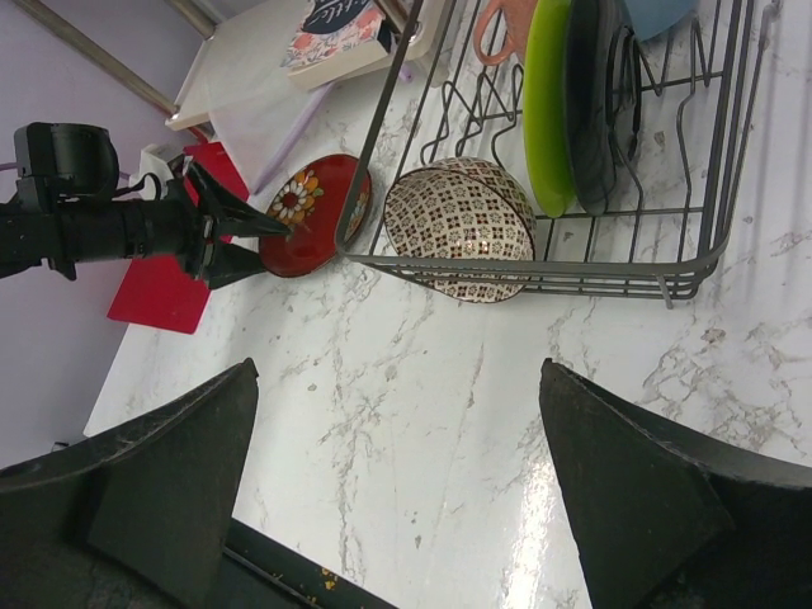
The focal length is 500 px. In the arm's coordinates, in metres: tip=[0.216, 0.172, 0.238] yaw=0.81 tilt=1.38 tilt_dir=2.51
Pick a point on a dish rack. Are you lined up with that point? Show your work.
Dish rack: at (661, 237)
Where the gripper would land, going straight down: (596, 472)
Error right in the image ≈ 0.074 m
Error up in the image ≈ 0.152 m
Image right, in the arm's axes = (cos(yaw), sin(yaw)) = (cos(0.81), sin(0.81)) = (0.689, 0.724)
Image up, in the arm's axes = (-sin(yaw), cos(yaw)) = (-0.724, 0.689)
Move = error right × image right + error up × image up = 0.074 × (0.689, 0.724) + 0.152 × (-0.724, 0.689) = (-0.059, 0.158) m
Goal = tip + move = (0.216, 0.172) + (-0.059, 0.158) = (0.157, 0.330) m
Distance to move = √((-0.059)² + 0.158²) = 0.169 m
Lined up (within 0.02 m)? 0.169 ≥ 0.02, so no
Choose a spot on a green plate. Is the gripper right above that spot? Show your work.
Green plate: at (546, 132)
Where the gripper would land, going straight down: (596, 472)
Error right in the image ≈ 0.033 m (measured in the arm's xy plane; from this camera angle, the point appears left of the landing spot)
Error up in the image ≈ 0.178 m
Image right, in the arm's axes = (cos(yaw), sin(yaw)) = (cos(0.81), sin(0.81)) = (0.689, 0.724)
Image up, in the arm's axes = (-sin(yaw), cos(yaw)) = (-0.724, 0.689)
Move = error right × image right + error up × image up = 0.033 × (0.689, 0.724) + 0.178 × (-0.724, 0.689) = (-0.106, 0.147) m
Goal = tip + move = (0.216, 0.172) + (-0.106, 0.147) = (0.110, 0.319) m
Distance to move = √((-0.106)² + 0.147²) = 0.181 m
Lined up (within 0.02 m)? 0.181 ≥ 0.02, so no
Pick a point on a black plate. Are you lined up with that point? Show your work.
Black plate: at (602, 56)
Where the gripper would land, going straight down: (596, 472)
Error right in the image ≈ 0.074 m
Error up in the image ≈ 0.204 m
Image right, in the arm's axes = (cos(yaw), sin(yaw)) = (cos(0.81), sin(0.81)) = (0.689, 0.724)
Image up, in the arm's axes = (-sin(yaw), cos(yaw)) = (-0.724, 0.689)
Move = error right × image right + error up × image up = 0.074 × (0.689, 0.724) + 0.204 × (-0.724, 0.689) = (-0.097, 0.194) m
Goal = tip + move = (0.216, 0.172) + (-0.097, 0.194) = (0.119, 0.366) m
Distance to move = √((-0.097)² + 0.194²) = 0.217 m
Lined up (within 0.02 m)? 0.217 ≥ 0.02, so no
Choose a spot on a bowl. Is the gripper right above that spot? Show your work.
Bowl: at (454, 208)
Where the gripper would land, going straight down: (596, 472)
Error right in the image ≈ -0.043 m
Error up in the image ≈ 0.169 m
Image right, in the arm's axes = (cos(yaw), sin(yaw)) = (cos(0.81), sin(0.81)) = (0.689, 0.724)
Image up, in the arm's axes = (-sin(yaw), cos(yaw)) = (-0.724, 0.689)
Move = error right × image right + error up × image up = -0.043 × (0.689, 0.724) + 0.169 × (-0.724, 0.689) = (-0.152, 0.085) m
Goal = tip + move = (0.216, 0.172) + (-0.152, 0.085) = (0.064, 0.257) m
Distance to move = √((-0.152)² + 0.085²) = 0.174 m
Lined up (within 0.02 m)? 0.174 ≥ 0.02, so no
